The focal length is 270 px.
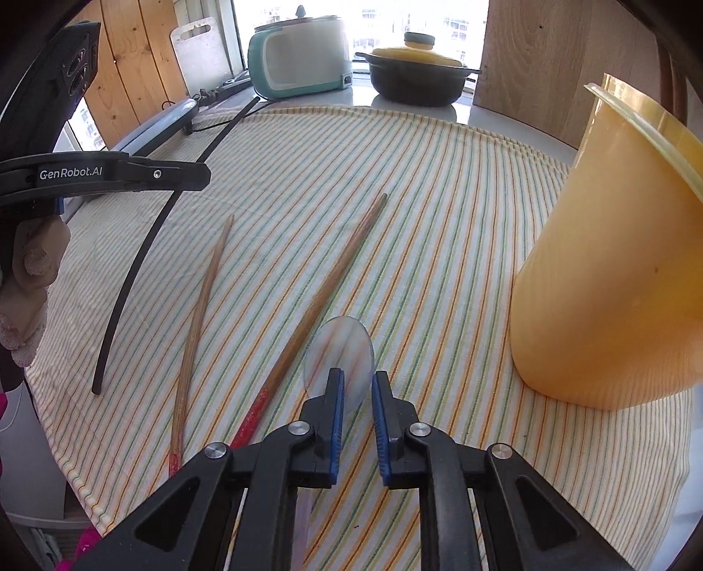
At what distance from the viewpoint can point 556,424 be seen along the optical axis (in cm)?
11.2

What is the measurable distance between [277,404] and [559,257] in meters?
0.150

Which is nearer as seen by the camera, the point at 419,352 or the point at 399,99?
the point at 419,352

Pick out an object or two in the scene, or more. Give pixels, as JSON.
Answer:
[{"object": "clear plastic spoon", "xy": [338, 347]}, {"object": "yellow cup", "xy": [615, 264]}]

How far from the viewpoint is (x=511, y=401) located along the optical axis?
0.122m

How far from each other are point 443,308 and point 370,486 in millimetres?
103

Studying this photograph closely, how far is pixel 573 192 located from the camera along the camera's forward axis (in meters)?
0.079

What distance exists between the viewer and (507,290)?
0.510ft

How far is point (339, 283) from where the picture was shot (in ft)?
0.526

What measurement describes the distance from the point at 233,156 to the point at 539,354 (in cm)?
32.1

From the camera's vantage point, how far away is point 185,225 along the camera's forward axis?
0.194 m

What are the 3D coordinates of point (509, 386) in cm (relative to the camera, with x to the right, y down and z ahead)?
(8.6, 4.5, 12.7)

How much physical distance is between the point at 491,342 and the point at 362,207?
130 millimetres

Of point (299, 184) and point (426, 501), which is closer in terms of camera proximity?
point (426, 501)

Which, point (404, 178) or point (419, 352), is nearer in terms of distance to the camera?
point (419, 352)

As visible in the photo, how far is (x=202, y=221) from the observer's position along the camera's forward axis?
0.637 ft

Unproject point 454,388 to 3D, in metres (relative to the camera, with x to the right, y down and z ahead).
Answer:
(0.052, 0.043, 0.128)

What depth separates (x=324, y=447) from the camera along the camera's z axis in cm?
7.2
